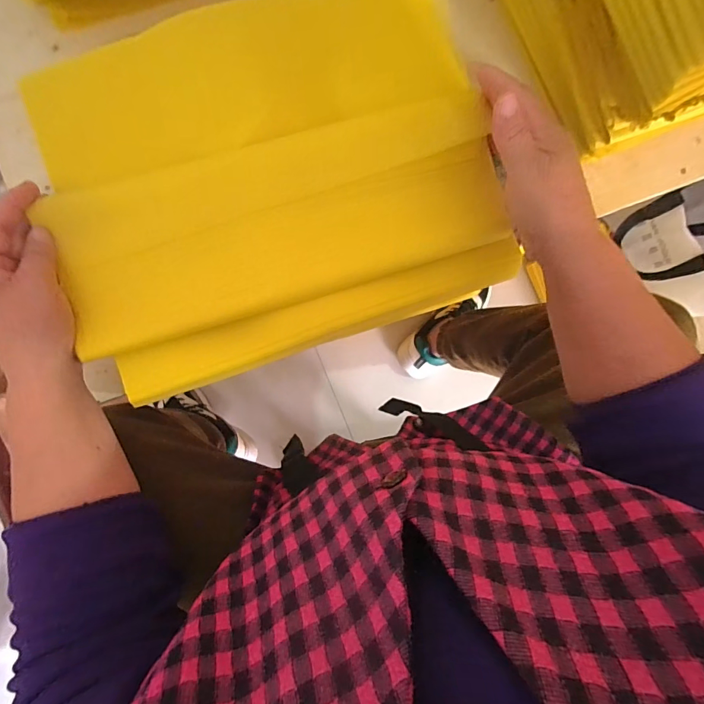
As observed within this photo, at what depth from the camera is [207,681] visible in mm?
167

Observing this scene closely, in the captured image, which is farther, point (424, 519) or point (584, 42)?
point (584, 42)

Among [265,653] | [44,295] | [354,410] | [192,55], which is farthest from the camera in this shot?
[354,410]

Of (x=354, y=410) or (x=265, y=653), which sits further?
(x=354, y=410)

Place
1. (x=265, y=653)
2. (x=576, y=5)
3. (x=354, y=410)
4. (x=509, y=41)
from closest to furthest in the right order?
(x=265, y=653) < (x=576, y=5) < (x=509, y=41) < (x=354, y=410)

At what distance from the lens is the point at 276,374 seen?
2.638 feet

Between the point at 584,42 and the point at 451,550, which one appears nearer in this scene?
the point at 451,550

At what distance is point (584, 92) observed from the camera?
1.416ft

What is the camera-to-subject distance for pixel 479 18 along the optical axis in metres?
0.51

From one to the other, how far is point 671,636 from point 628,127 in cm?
43.8

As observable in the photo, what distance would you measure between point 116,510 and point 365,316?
0.25 m

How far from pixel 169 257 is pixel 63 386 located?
0.409 feet

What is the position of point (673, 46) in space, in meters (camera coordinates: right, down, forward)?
(0.226, -0.216, 0.322)

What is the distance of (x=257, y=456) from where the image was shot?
29.12 inches

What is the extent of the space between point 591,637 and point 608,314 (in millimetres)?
210

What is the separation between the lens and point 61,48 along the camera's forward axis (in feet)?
1.36

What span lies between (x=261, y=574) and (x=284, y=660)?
0.06 meters

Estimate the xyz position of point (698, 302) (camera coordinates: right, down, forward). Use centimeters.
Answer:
(62.0, -8.5, 78.7)

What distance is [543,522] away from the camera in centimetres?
20.2

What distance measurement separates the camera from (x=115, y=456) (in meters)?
0.29

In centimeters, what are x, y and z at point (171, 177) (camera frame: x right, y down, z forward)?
(-14.7, -13.9, 32.1)

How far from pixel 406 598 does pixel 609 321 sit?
0.23 m

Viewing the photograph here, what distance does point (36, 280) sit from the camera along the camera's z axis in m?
0.27
